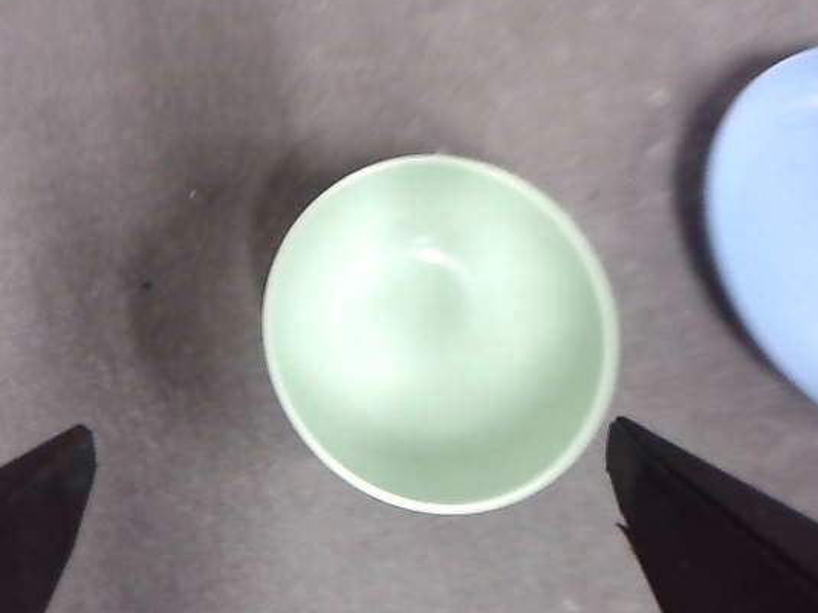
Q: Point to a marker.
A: The camera can't see the marker from here.
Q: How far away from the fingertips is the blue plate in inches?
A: Around 12.5 inches to the blue plate.
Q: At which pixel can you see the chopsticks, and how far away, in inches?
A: This photo doesn't show any chopsticks.
